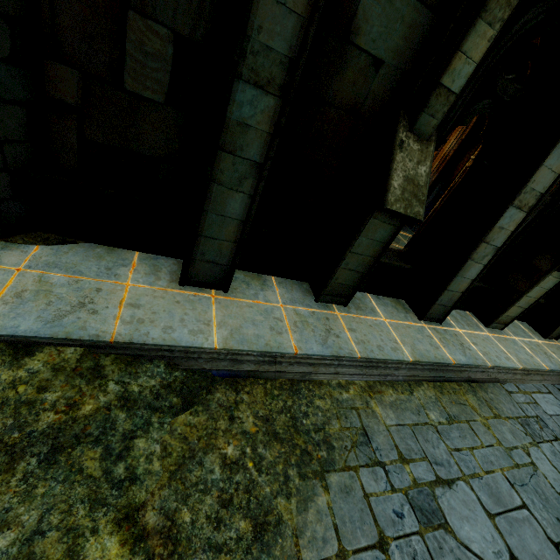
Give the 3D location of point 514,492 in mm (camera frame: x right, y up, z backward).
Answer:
(3237, -2923, -3857)

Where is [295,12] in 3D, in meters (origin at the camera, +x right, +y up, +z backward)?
(0.15, 2.59, -2.71)

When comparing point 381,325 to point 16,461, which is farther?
point 381,325

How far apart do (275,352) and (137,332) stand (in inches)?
67.0

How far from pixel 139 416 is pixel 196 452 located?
2.18 feet

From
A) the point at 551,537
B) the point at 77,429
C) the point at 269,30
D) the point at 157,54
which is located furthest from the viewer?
the point at 551,537

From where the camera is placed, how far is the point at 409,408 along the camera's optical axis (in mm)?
4309

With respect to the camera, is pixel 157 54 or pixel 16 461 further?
pixel 157 54

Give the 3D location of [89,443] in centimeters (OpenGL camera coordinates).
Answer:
(-166, -143, -245)

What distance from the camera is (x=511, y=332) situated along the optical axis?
24.5ft

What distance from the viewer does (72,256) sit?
368 centimetres

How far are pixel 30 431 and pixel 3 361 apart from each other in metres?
0.73

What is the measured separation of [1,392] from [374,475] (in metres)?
3.84

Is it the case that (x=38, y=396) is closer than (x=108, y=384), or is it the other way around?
(x=38, y=396)

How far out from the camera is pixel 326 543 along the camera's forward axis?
2596mm

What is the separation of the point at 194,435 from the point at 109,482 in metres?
0.77

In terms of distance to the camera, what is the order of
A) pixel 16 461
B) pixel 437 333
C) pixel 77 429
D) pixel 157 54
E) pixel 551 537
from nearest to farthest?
pixel 16 461 < pixel 77 429 < pixel 157 54 < pixel 551 537 < pixel 437 333

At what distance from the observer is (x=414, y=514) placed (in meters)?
3.10

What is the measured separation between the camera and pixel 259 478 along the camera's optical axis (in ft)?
9.16

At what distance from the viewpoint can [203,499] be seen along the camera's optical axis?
2.50 metres

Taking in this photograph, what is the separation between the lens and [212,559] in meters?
2.23

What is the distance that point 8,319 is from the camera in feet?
9.03

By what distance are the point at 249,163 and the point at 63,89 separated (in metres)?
2.10
